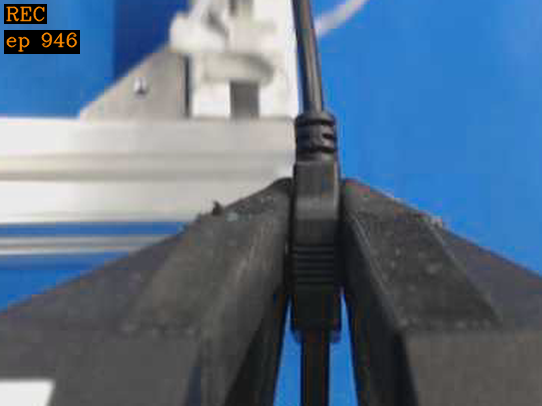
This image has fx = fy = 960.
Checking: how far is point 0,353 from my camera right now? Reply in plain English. I'd estimate 7.3 cm.
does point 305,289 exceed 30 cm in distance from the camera nope
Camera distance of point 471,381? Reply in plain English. Its depth is about 6.9 cm.
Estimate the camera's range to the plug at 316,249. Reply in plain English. I'd say 14.5 cm.
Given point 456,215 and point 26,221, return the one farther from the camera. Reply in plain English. Point 456,215, it's more distant.
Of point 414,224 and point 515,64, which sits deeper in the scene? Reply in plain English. Point 515,64 is the farther one.
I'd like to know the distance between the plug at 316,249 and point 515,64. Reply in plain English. Around 18.9 cm, point to point.
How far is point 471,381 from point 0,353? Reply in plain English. 3.5 cm or so.
